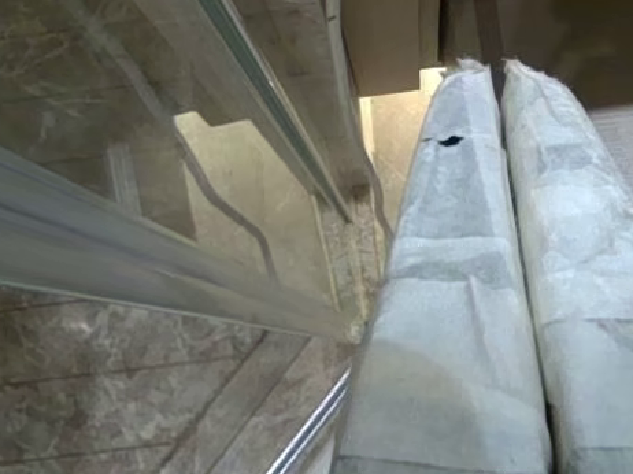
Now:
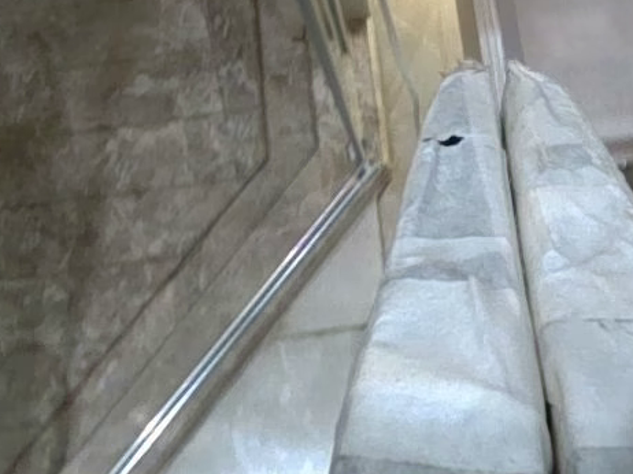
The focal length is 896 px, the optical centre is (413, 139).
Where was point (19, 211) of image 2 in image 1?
[5, 390]
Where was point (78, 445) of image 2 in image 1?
out of view
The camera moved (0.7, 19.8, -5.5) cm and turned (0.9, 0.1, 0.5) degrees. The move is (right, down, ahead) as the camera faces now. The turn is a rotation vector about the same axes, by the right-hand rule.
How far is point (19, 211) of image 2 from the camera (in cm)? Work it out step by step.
Same point in image 1: (5, 390)
Lens distortion: small
Corrected for the turn = (5, 390) rotated by (-0.9, -0.1, -0.5) degrees = (4, 409)
Parallax in y = 409 − 211 = 198 px
Pixels from centre = 409 − 139 = 270 px
Depth = (focal length × move down − pixels from centre × move ahead) ÷ parallax = (896 × 19.8 − 270 × (-5.5)) ÷ 198 = (17740.8 − (-1485)) ÷ 198 = 19225.8 ÷ 198 = 97.1 cm
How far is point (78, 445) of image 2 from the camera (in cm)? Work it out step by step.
Same point in image 1: out of view, so can't triangulate
Depth by eye ≈ 91.0 cm
